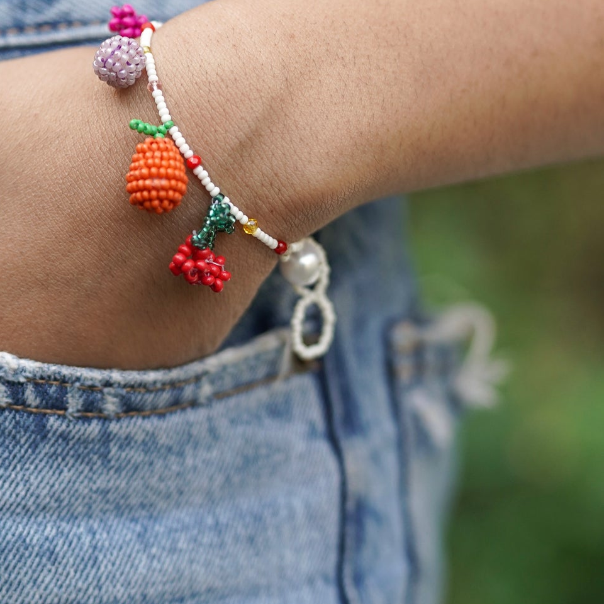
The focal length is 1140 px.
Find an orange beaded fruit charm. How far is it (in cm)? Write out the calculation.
Pixel: (156, 175)
Edges: (156, 212), (158, 136)
Apparent size = sqrt((158 - 156)^2 + (212 - 136)^2) = 76 px
Actual size ≈ 1.7 cm
Depth = focal length * actual size / apparent size = 1140 * 1.7 / 76 = 25.5 cm
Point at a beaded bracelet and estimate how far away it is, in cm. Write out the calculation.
Pixel: (172, 184)
Edges: (101, 44), (319, 355)
Apparent size = sqrt((319 - 101)^2 + (355 - 44)^2) = 380 px
Actual size ≈ 8.9 cm
Depth = focal length * actual size / apparent size = 1140 * 8.9 / 380 = 26.7 cm
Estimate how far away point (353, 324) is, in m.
0.323
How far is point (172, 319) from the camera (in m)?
0.275
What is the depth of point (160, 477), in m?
0.287
